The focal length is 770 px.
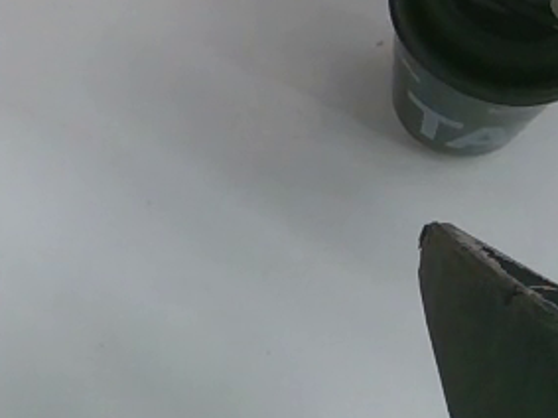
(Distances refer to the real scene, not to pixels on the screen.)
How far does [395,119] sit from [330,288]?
0.094 m

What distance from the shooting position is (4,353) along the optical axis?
1.161ft

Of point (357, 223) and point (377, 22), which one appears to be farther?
point (377, 22)

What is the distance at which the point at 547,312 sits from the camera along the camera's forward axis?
0.105 meters

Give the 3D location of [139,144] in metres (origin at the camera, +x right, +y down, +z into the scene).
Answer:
(-0.072, -0.033, 0.388)

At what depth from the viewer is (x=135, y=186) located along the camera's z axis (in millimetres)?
381

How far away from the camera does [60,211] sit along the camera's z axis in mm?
376

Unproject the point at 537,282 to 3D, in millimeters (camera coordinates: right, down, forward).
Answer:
(38, 11, 119)

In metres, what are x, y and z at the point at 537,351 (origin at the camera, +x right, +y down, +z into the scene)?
(0.033, 0.018, 0.104)

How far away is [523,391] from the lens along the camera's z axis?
10.9 cm

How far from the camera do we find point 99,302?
0.362 m

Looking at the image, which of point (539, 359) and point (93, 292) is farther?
point (93, 292)

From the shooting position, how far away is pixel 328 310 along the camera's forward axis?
14.31 inches

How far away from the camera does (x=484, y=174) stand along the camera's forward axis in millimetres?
385

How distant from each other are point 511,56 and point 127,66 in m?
0.203

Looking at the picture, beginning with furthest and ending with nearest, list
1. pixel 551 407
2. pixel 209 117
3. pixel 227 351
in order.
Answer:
pixel 209 117 > pixel 227 351 > pixel 551 407

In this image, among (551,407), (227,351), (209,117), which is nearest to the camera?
(551,407)

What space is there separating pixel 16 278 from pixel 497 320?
296mm

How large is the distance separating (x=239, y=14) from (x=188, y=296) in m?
0.156

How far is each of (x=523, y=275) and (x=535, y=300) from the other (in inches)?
0.52

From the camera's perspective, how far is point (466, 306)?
0.129 m

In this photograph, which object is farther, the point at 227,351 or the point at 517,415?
the point at 227,351

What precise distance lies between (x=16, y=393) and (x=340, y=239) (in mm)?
167
